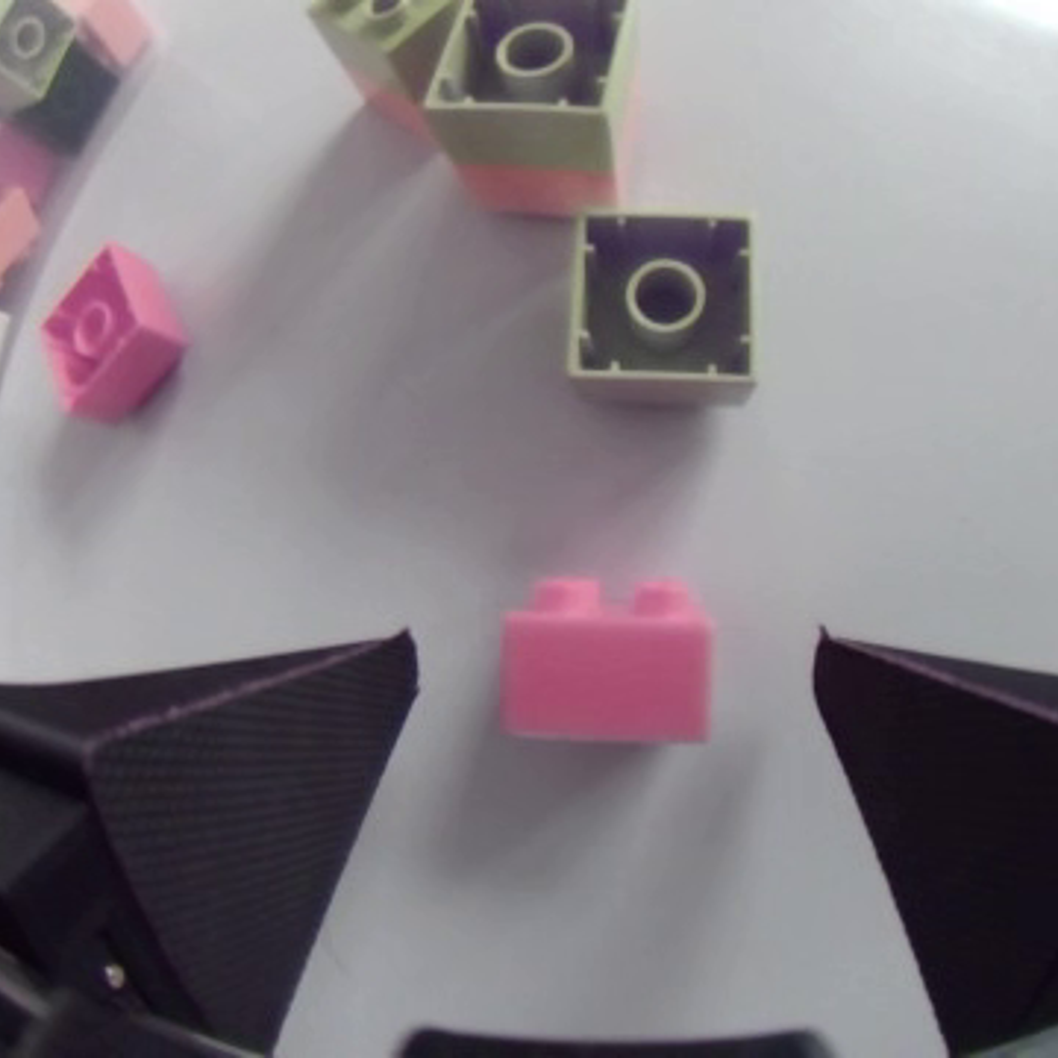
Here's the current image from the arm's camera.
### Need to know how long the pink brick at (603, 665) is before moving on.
Approx. 3.1 cm.

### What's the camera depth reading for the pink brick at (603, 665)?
Approx. 9.6 cm.

